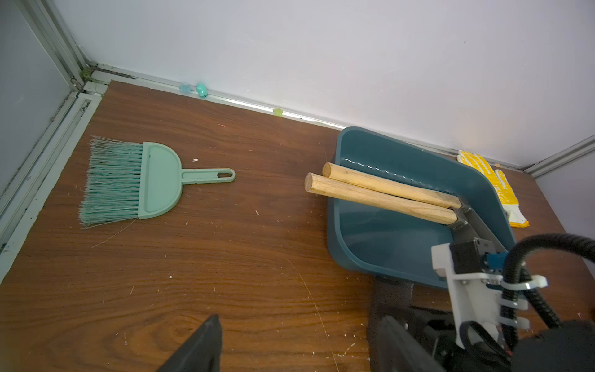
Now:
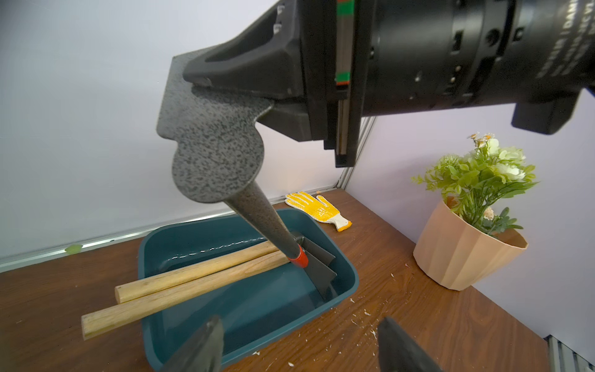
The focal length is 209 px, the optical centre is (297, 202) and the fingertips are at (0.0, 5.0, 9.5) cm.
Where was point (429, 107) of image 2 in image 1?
out of view
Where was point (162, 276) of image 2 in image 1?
[356, 173]
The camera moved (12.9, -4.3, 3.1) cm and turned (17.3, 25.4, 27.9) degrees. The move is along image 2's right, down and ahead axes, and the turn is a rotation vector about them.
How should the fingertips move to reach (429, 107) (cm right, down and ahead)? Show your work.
In image 1: out of view, so can't triangulate
Depth by eye ~ 10.1 cm
Right of the camera ~ 6.4 cm
Down from the camera ~ -4.3 cm
Offset = (right, down, depth) - fingertips = (6.4, -4.3, 10.1) - (0.0, 5.0, 9.5) = (6.4, -9.3, 0.6) cm
Between the fingers? no
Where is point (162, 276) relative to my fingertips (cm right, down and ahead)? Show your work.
In image 1: (356, 173)
Lens distortion: small
Corrected for the turn = (356, 173) rotated by (-17.3, -25.4, -27.9) degrees = (260, 234)
Shift in x = 260 - 162 = 98 px
Pixels from centre = 260 - 297 = -37 px
Depth = (focal length * move right - pixels from centre * move ahead) / shift = (209 * 12.9 - (-37) * 3.1) / 98 = (2696.1 - (-114.7)) / 98 = 2810.8 / 98 = 28.7 cm
Right of the camera ~ -18.6 cm
Down from the camera ~ 9.5 cm
Offset = (right, down, depth) - fingertips = (-18.6, 9.5, 28.7) - (0.0, 5.0, 9.5) = (-18.6, 4.5, 19.2) cm
Between the fingers? no
